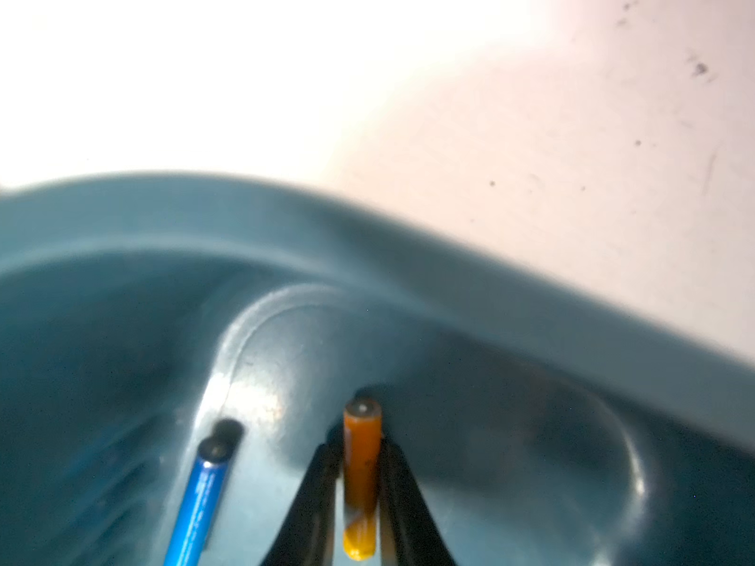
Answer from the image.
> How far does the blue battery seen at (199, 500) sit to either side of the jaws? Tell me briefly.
Should be 4.3 cm to the left.
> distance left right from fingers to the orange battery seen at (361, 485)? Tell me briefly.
0.3 cm to the right, roughly.
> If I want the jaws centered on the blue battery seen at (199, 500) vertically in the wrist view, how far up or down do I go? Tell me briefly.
Estimate: 0.5 cm down.
